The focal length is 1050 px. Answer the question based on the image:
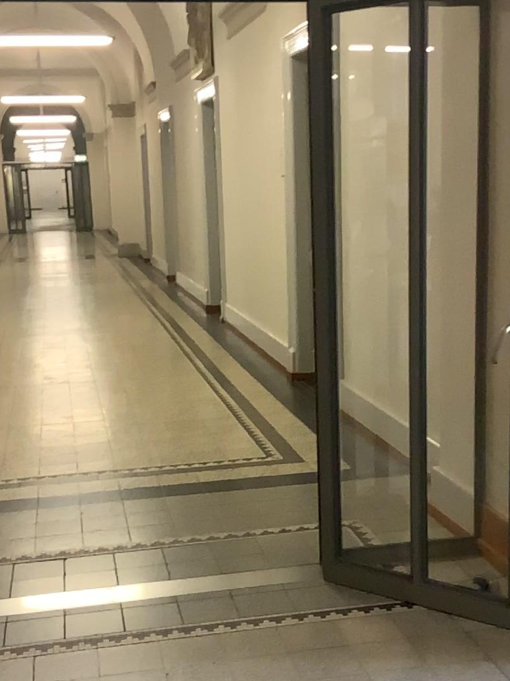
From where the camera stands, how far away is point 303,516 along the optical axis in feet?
15.2

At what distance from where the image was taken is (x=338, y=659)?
10.7 ft

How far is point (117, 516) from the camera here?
4712 millimetres

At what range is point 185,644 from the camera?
3.40m

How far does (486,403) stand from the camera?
11.4 feet

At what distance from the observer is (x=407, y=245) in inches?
152

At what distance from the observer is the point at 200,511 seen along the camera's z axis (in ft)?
15.6

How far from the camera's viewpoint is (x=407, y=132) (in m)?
3.91
